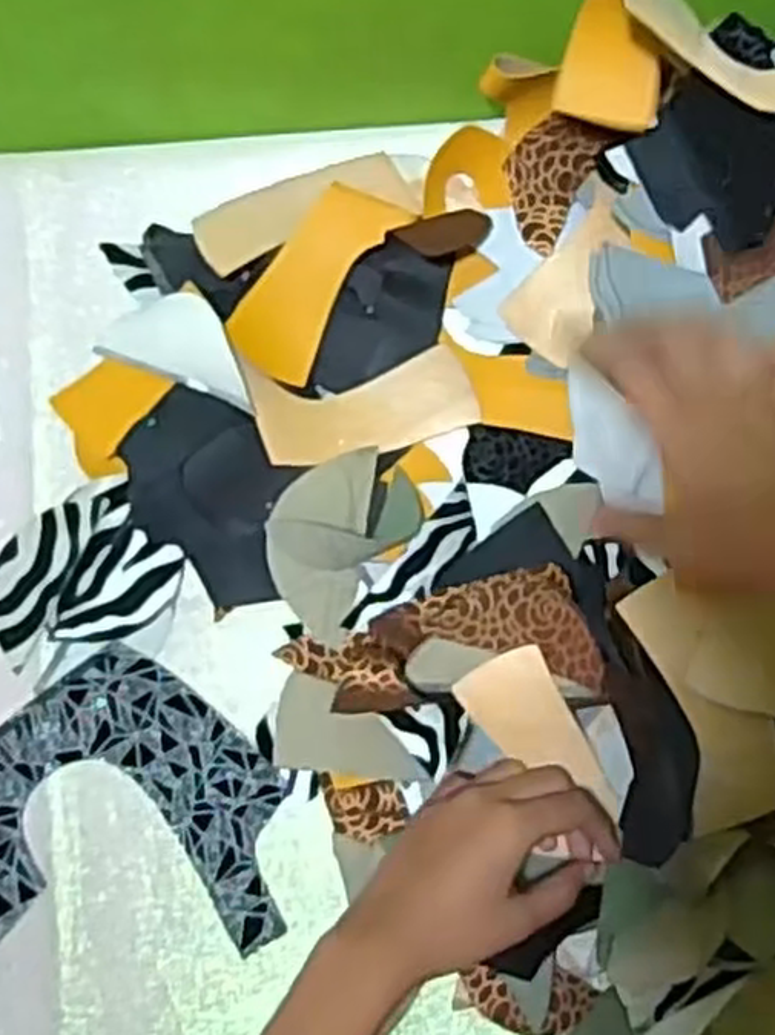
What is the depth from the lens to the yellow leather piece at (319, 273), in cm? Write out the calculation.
Edge pixels: (371, 193), (255, 368)
True size parallel to the image plane: about 11.8 cm
Size in the image = sqrt((371 - 255)^2 + (368 - 193)^2) = 210 px
Focal length: about 1070 px
Distance from the camera = focal length * true size / size in the image = 1070 * 11.8 / 210 = 60.1 cm
